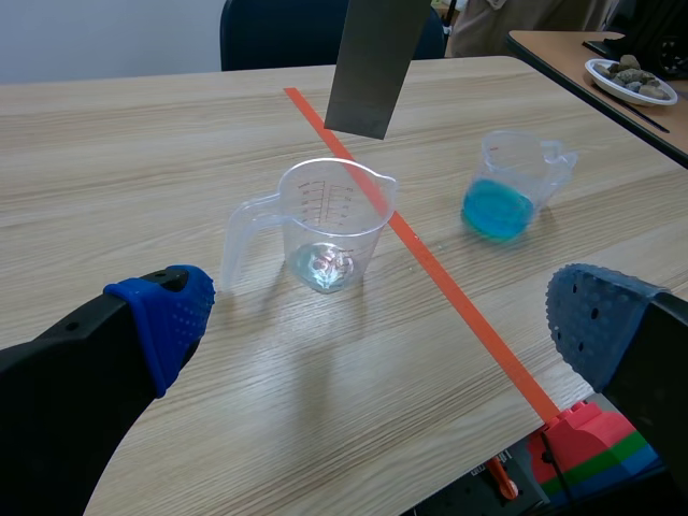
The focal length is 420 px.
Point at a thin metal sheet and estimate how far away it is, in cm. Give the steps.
Pixel: (383, 29)
Edge pixels: (339, 56), (406, 70)
Apparent span = sqrt((406 - 339)^2 + (70 - 56)^2) = 68 px
Physical span ≈ 3.3 cm
Distance = focal length * physical span / apparent span = 420 * 3.3 / 68 = 20.4 cm
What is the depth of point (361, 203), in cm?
38.2
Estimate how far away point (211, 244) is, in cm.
39.8
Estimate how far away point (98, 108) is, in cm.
51.3
